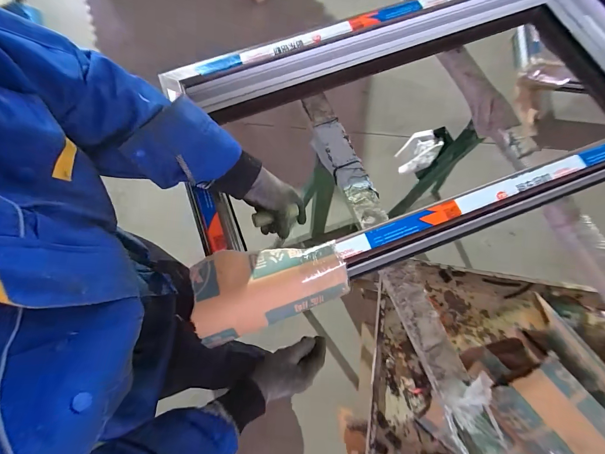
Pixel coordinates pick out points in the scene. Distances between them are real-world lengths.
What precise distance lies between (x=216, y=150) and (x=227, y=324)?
0.256 m

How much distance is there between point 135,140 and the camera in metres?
0.360

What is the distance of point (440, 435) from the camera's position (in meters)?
0.684

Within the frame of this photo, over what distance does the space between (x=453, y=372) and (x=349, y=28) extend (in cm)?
67.9

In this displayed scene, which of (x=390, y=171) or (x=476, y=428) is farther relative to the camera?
(x=390, y=171)

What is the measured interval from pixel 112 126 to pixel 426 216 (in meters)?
0.446

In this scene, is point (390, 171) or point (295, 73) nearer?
point (295, 73)

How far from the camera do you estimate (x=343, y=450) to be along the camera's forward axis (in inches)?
44.52

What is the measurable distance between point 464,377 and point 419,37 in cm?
70.7

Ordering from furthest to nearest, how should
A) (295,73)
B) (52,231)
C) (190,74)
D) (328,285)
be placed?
(295,73)
(190,74)
(328,285)
(52,231)

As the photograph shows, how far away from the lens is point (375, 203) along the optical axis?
2.042 ft

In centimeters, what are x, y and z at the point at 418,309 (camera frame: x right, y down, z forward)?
(22.3, 15.8, 56.0)

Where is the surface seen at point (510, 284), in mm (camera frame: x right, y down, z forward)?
(576, 160, 808)

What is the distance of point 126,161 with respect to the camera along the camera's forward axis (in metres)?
0.369

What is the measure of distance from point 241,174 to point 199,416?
0.349m

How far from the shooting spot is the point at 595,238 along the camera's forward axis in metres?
0.596

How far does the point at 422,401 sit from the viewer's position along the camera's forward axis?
722 mm

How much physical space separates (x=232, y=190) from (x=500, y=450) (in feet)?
2.092

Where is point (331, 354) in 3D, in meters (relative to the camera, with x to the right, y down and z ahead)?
(0.134, 0.585, 1.336)

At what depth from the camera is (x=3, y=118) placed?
0.716 ft

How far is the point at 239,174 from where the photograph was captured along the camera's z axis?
45.5 cm

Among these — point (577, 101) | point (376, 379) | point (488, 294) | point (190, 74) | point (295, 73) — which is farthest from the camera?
point (577, 101)

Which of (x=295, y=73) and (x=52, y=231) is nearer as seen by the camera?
(x=52, y=231)
